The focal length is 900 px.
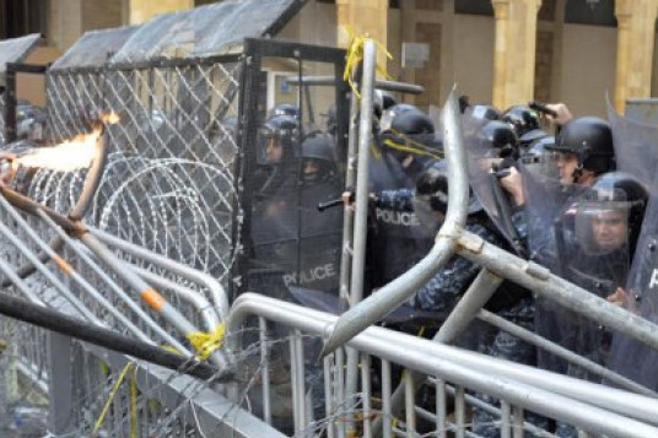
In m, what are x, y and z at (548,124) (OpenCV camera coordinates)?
(3.25, -1.40, 13.62)

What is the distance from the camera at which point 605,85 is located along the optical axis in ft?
83.3

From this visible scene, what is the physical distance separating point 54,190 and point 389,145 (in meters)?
1.97

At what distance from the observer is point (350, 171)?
386 cm

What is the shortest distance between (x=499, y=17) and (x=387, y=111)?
538 inches

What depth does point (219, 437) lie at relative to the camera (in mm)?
2706

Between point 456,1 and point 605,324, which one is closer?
point 605,324

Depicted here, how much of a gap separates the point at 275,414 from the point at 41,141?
410 centimetres

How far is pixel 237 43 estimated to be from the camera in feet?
13.8

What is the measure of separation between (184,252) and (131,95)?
1098 mm

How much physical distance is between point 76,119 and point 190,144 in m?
1.51

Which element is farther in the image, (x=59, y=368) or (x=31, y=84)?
(x=31, y=84)

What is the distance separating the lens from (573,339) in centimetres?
320

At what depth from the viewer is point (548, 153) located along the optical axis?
5.12 metres

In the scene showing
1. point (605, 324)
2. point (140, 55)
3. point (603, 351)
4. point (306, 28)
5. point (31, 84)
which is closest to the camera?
point (605, 324)

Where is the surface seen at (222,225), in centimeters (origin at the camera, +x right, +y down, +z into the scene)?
(-49, 3, 408)

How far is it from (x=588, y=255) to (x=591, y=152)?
1.88 m

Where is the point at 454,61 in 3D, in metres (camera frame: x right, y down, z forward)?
(3.04, -3.80, 22.13)

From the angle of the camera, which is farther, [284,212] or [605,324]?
[284,212]

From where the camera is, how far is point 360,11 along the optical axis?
16560 mm

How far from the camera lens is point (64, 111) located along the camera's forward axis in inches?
226

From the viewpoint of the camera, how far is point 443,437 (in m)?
2.01

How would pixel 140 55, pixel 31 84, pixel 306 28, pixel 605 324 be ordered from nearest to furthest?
1. pixel 605 324
2. pixel 140 55
3. pixel 31 84
4. pixel 306 28
